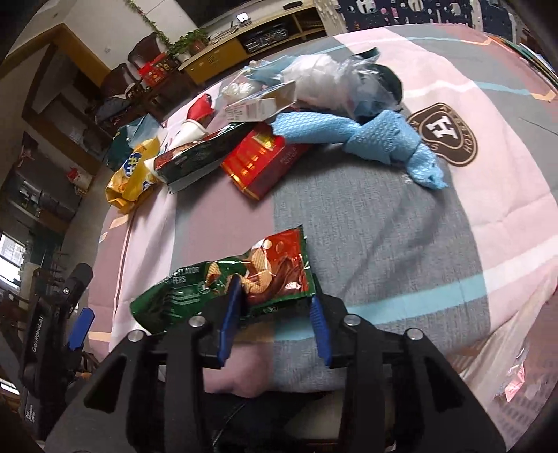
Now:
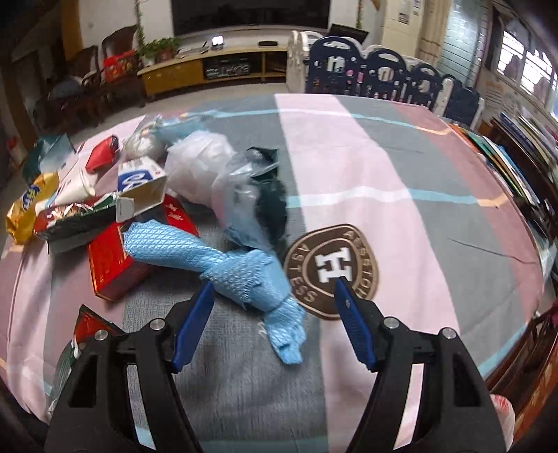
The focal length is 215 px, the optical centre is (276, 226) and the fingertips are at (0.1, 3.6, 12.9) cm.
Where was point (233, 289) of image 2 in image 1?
[379, 141]
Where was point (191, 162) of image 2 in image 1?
[309, 72]
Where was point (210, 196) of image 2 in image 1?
[334, 88]
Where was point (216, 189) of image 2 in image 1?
[339, 80]
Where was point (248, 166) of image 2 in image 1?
[360, 60]
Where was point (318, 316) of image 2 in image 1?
[445, 160]
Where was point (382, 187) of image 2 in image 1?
[454, 82]
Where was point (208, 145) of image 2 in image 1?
[318, 58]
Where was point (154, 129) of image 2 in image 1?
[250, 74]
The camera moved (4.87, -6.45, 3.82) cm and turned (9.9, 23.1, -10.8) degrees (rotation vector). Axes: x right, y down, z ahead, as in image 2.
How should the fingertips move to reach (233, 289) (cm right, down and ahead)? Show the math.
In image 1: (379, 141)
Lens distortion: too large to triangulate
Depth by eye ≈ 12.5 cm
Right of the camera ≈ -2.6 cm
Down from the camera ≈ 3.9 cm
From the fingertips = (right, down, depth) - fingertips = (-2.6, 3.9, 12.5) - (0.1, 3.6, 12.9) = (-2.7, 0.3, -0.4) cm
Would closing now pinch that exact spot? maybe
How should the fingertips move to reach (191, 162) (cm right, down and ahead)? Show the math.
In image 1: (309, 72)
Lens distortion: too large to triangulate
Depth by eye ≈ 14.7 cm
Right of the camera ≈ -6.4 cm
Down from the camera ≈ -4.7 cm
From the fingertips = (right, down, depth) - fingertips = (-6.4, -4.7, 14.7) - (0.1, 3.6, 12.9) = (-6.5, -8.3, 1.8) cm
Would closing now pinch that exact spot? no
